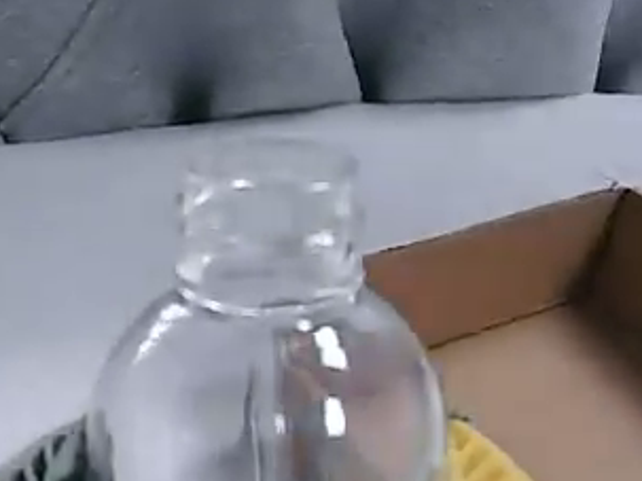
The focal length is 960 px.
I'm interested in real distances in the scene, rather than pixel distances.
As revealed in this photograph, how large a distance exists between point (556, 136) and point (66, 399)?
305mm

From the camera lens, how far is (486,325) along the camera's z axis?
402 mm

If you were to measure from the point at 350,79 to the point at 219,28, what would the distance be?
8.8 cm

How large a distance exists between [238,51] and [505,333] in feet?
0.620

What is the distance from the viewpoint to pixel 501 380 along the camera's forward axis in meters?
0.377

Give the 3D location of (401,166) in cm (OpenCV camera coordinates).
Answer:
(4.0, -3.7, 49.9)

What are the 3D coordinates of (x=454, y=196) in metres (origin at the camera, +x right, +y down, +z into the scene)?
(0.064, -0.021, 0.485)

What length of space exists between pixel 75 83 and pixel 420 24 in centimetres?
17.5

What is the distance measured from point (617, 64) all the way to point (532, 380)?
248mm

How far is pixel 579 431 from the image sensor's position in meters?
0.362

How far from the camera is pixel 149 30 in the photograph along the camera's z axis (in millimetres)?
455

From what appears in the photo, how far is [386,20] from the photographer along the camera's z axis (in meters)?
0.494

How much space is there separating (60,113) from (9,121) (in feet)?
0.087

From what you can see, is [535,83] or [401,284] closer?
[401,284]

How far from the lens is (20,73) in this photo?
0.459 metres

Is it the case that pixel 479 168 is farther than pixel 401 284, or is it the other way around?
pixel 479 168

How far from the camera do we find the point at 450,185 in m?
0.491

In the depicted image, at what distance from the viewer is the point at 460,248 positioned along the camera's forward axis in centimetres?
37.3

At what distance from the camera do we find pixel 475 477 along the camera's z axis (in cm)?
11.7

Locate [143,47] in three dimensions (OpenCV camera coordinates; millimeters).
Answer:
(-86, -93, 462)

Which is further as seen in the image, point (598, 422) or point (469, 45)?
point (469, 45)
